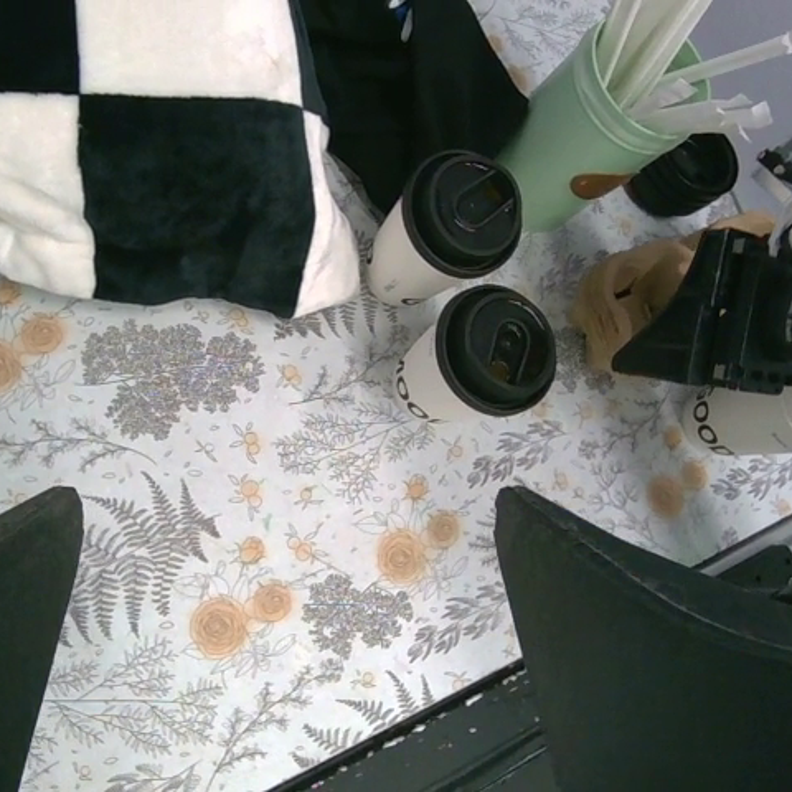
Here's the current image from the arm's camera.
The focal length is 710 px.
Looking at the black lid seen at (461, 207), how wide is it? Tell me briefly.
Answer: Just about 3.3 in.
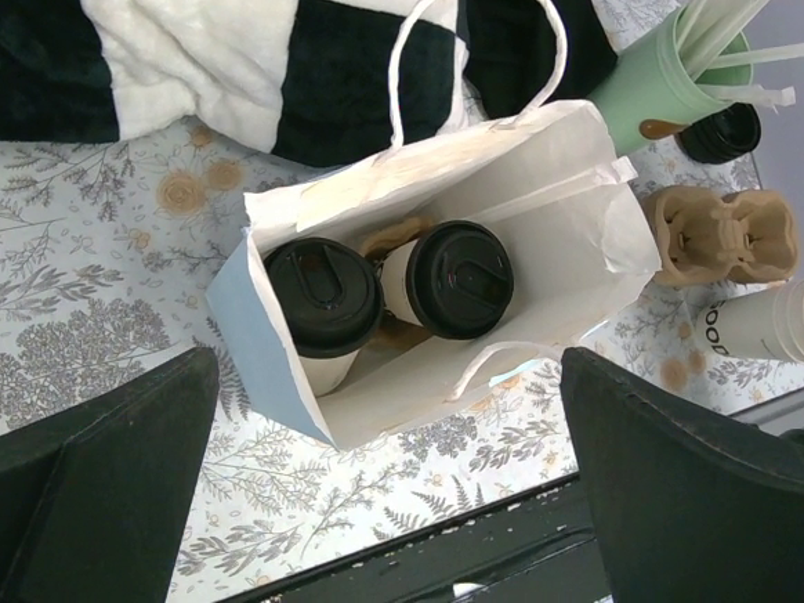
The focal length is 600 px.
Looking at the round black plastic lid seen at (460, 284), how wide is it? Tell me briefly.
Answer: Just about 3.3 in.
